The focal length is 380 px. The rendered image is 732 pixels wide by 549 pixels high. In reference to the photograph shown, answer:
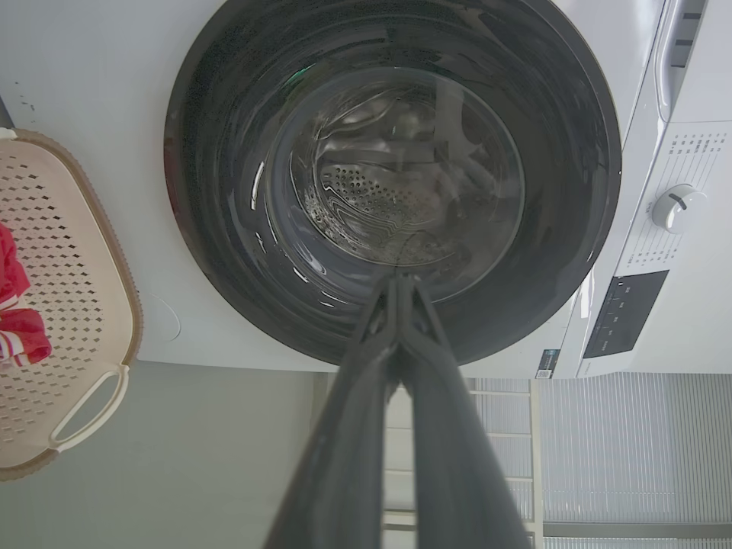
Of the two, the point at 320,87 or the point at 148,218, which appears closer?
the point at 320,87

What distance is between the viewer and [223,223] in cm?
46.3

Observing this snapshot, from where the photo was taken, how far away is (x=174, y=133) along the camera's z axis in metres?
0.40

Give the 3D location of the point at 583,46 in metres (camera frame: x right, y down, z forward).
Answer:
(0.193, -0.205, 0.306)

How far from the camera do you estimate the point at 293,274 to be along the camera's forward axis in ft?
1.70

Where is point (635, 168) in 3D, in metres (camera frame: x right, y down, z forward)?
(0.299, -0.118, 0.382)

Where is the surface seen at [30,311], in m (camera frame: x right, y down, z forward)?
(-0.377, 0.041, 0.446)

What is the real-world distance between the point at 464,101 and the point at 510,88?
0.177 ft

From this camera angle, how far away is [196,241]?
0.47 m

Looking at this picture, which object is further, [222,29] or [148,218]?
[148,218]

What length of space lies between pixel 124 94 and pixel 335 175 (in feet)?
0.80

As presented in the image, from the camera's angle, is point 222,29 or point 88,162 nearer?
point 222,29

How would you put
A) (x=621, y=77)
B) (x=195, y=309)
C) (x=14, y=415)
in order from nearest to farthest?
1. (x=621, y=77)
2. (x=14, y=415)
3. (x=195, y=309)

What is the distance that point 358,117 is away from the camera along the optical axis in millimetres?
446

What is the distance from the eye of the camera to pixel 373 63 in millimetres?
376

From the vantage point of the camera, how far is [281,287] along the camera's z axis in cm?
51.3

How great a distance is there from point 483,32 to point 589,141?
145 millimetres

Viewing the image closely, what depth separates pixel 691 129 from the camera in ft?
1.16

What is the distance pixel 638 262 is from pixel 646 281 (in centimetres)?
4.2

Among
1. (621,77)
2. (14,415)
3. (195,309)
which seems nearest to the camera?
(621,77)

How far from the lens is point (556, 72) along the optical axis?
318mm

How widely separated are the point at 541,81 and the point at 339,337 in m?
0.40

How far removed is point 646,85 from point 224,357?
0.68m
